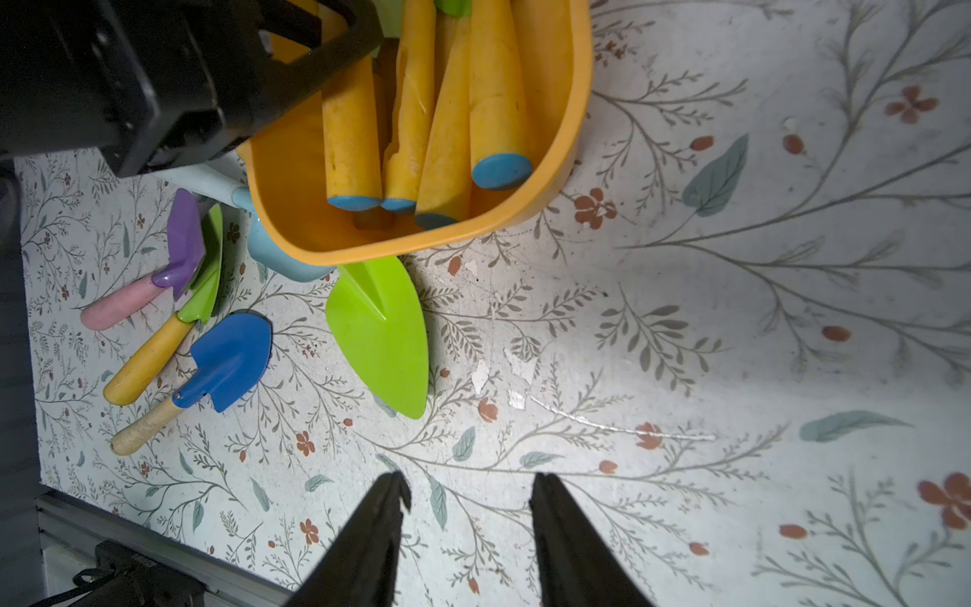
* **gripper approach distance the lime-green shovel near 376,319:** 13.3 centimetres
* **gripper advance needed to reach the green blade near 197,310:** 19.4 centimetres
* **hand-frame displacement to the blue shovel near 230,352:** Left 20.1 centimetres, down 7.7 centimetres, forward 17.0 centimetres
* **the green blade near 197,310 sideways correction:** Left 23.8 centimetres
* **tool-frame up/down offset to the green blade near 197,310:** Down 5.4 centimetres
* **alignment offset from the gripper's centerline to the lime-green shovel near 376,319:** Left 6.4 centimetres, down 2.5 centimetres
